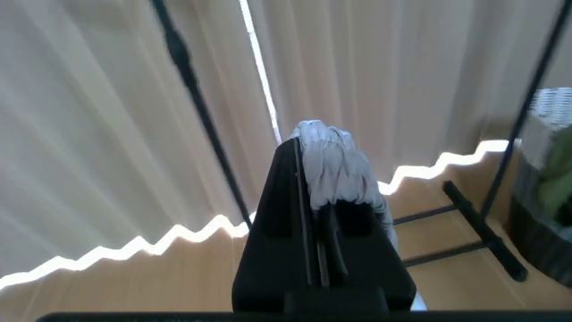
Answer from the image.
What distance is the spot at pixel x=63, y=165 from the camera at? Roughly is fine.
I'd say 88 cm.
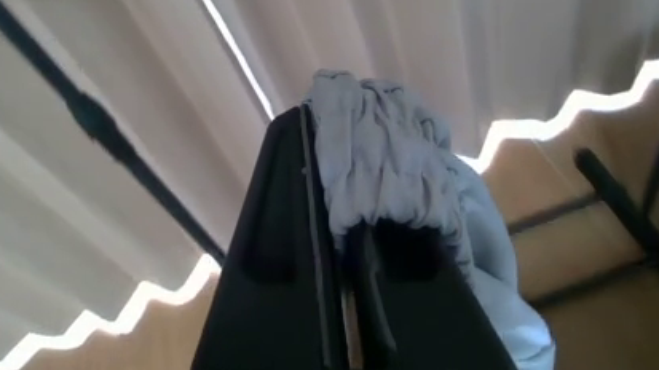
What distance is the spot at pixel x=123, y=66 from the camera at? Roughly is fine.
I'd say 77 cm.
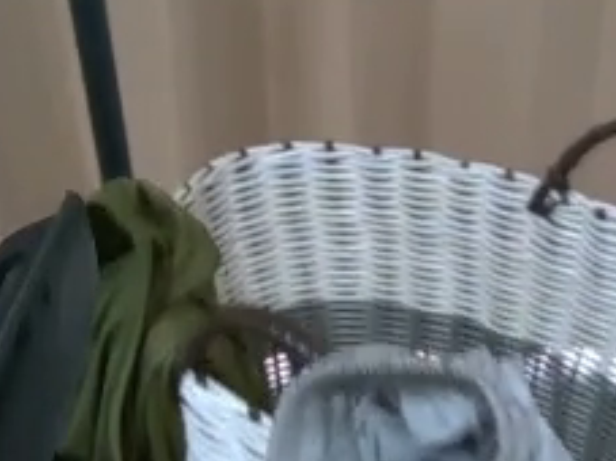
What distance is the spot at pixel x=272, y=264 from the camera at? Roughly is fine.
I'd say 71 cm.
